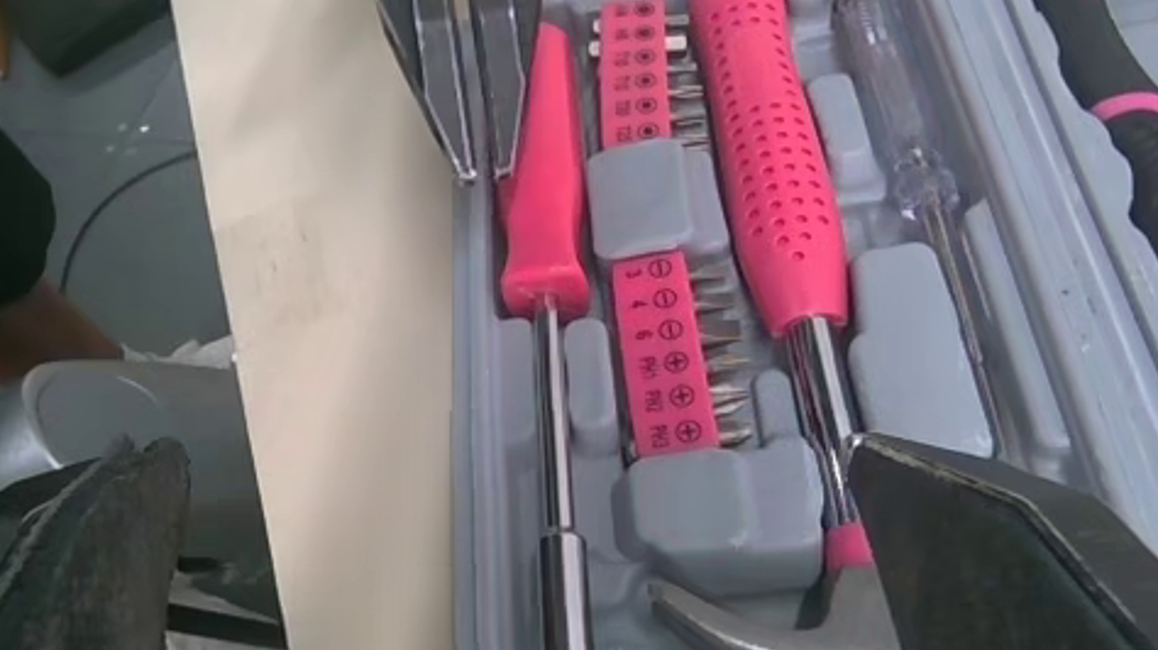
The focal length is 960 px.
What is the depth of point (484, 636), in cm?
17.8
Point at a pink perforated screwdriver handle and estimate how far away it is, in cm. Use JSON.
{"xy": [780, 201], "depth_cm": 19.7}
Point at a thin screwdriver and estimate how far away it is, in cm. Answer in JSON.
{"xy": [873, 28], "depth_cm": 22.1}
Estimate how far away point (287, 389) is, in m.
0.235
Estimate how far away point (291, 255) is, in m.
0.255
